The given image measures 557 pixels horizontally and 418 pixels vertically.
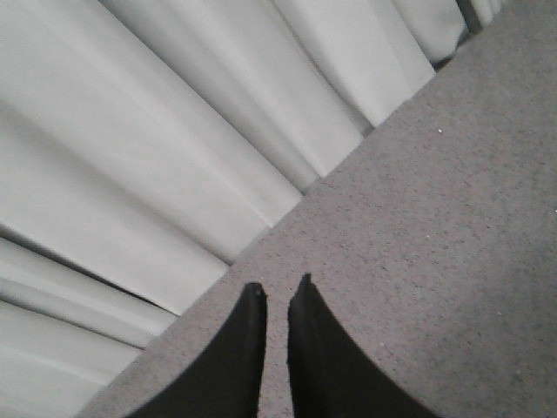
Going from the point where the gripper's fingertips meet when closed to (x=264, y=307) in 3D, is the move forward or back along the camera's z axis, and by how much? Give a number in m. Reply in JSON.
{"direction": "back", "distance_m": 0.021}

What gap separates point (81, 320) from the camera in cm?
57.1

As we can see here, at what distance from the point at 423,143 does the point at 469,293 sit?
228 millimetres

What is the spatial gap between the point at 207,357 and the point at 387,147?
1.937 feet

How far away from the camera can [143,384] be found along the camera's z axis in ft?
2.014

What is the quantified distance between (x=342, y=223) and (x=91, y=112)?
34.4cm

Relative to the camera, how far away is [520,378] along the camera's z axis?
0.395 m

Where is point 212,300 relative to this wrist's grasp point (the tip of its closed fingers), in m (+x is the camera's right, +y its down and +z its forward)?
(-0.098, 0.128, 0.522)

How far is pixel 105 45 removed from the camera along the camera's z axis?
1.369 feet

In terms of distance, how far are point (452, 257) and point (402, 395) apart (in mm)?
462

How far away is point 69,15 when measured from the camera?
1.291 ft

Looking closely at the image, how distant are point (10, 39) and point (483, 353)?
54.7 cm

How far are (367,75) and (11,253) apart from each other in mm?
496

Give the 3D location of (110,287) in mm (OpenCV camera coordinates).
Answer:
(-223, 126, 568)

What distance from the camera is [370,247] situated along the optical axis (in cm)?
55.2

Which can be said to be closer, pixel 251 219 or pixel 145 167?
pixel 145 167

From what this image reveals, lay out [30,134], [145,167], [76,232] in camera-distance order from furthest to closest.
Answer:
[145,167] → [76,232] → [30,134]

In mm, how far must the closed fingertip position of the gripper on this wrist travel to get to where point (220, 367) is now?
44

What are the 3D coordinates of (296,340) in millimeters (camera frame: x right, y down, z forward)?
(3, 30, 87)

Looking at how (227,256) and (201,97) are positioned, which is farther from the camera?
(227,256)

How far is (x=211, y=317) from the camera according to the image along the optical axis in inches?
24.42

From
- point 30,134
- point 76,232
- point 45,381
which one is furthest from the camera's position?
point 45,381

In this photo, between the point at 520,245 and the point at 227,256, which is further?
the point at 227,256

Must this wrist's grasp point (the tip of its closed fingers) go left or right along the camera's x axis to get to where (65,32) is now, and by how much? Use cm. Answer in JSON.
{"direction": "left", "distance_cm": 19.6}

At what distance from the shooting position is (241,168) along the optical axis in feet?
1.837

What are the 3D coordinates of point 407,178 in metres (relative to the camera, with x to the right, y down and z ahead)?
(0.174, -0.018, 0.583)

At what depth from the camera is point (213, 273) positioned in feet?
2.121
